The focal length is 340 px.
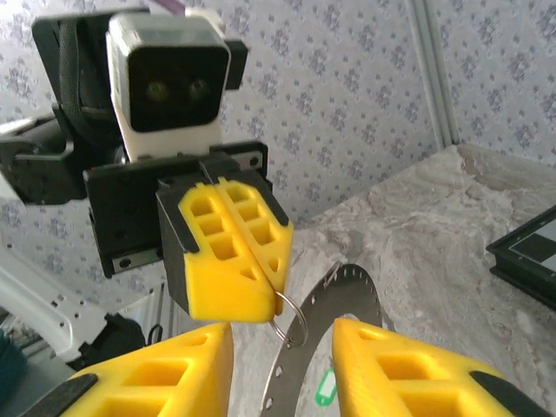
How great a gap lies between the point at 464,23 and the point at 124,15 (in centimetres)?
71.0

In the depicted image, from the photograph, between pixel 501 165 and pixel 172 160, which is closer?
pixel 172 160

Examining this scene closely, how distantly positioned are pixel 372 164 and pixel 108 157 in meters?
0.678

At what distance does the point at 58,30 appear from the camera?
0.606 feet

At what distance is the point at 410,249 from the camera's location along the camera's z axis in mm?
554

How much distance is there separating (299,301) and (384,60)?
0.544 meters

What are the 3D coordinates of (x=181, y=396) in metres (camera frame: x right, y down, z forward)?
(-0.017, 0.032, 0.058)

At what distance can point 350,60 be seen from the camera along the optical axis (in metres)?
0.718

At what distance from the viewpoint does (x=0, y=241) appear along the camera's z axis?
40.8cm

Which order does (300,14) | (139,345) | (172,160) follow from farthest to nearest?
1. (300,14)
2. (139,345)
3. (172,160)

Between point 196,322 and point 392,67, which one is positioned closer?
point 196,322

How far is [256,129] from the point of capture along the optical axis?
0.722 meters

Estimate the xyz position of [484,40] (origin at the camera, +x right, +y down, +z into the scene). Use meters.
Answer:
(0.374, -0.307, 0.612)

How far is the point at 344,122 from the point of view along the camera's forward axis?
0.764 m

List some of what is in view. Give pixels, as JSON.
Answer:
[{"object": "keyring", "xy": [303, 322]}]

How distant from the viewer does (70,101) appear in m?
0.203

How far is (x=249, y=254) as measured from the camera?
13.7cm

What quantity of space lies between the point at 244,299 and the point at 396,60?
760 mm
